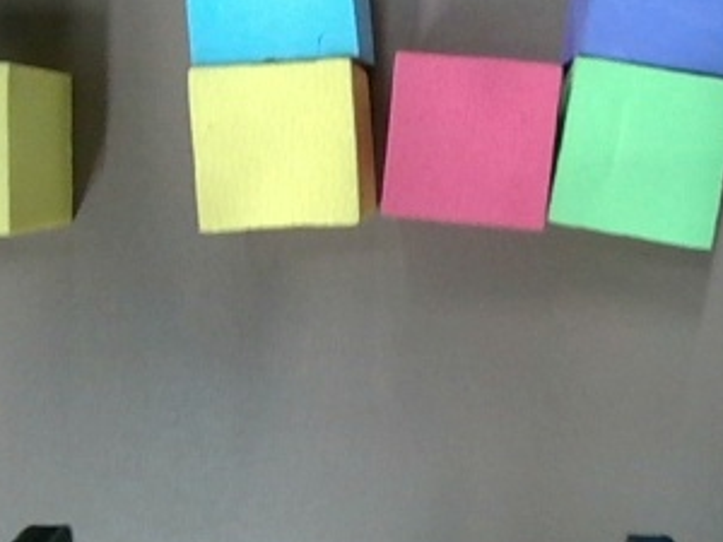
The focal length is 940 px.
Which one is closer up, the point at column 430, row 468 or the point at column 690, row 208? The point at column 690, row 208 is closest.
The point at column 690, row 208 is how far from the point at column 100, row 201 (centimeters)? Close to 24.5 centimeters.
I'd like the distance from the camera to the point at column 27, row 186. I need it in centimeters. Depth: 37.0 centimeters.
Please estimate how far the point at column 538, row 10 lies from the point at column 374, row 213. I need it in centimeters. It's about 10.9 centimeters.
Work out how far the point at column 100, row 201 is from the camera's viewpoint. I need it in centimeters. That's 41.1 centimeters.
